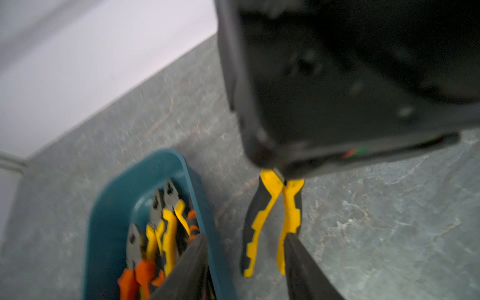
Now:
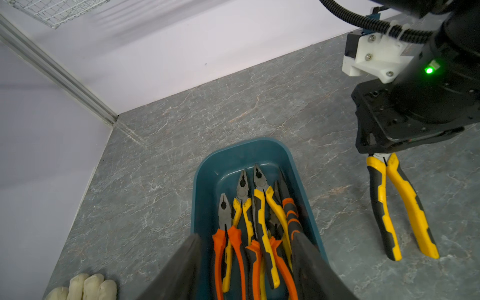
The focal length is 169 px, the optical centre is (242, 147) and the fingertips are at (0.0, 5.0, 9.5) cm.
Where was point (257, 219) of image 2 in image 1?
[162, 246]
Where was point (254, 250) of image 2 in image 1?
[158, 284]
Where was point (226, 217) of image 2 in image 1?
[134, 252]
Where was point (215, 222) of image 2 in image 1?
[125, 262]
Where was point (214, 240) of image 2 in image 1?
[119, 285]
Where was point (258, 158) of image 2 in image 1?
[172, 169]
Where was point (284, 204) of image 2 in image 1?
[188, 219]
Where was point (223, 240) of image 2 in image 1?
[130, 281]
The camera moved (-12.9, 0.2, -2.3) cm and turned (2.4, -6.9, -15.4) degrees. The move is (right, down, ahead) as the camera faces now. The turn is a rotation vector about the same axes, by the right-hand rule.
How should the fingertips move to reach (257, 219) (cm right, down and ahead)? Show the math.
Same point in image 1: (162, 246)
Lens distortion: small
Corrected for the turn = (162, 246) rotated by (-2.4, 6.9, 15.4) degrees = (161, 228)
Disparity in x = 161 - 257 = -96 px
Pixels from centre = 161 - 242 = -81 px
Depth = (focal length * move right - pixels from centre * move ahead) / disparity = (169 * (-12.9) - (-81) * (-2.3)) / (-96) = (-2180.1 - 186.3) / (-96) = -2366.4 / (-96) = 24.7 cm
Right of the camera ~ 2.2 cm
Down from the camera ~ 9.9 cm
Offset = (right, down, depth) - fingertips = (2.2, 9.9, 24.7) - (0.0, 5.0, 9.5) = (2.2, 4.9, 15.2) cm
Is that point where the fingertips would close? no
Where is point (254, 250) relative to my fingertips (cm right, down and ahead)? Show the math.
Same point in image 1: (158, 284)
Lens distortion: small
Corrected for the turn = (158, 284) rotated by (-2.4, 6.9, 15.4) degrees = (147, 263)
Disparity in x = 147 - 254 = -107 px
Pixels from centre = 147 - 242 = -95 px
Depth = (focal length * move right - pixels from centre * move ahead) / disparity = (169 * (-12.9) - (-95) * (-2.3)) / (-107) = (-2180.1 - 218.5) / (-107) = -2398.6 / (-107) = 22.4 cm
Right of the camera ~ 1.7 cm
Down from the camera ~ 12.8 cm
Offset = (right, down, depth) - fingertips = (1.7, 12.8, 22.4) - (0.0, 5.0, 9.5) = (1.7, 7.8, 12.9) cm
Is that point where the fingertips would close? no
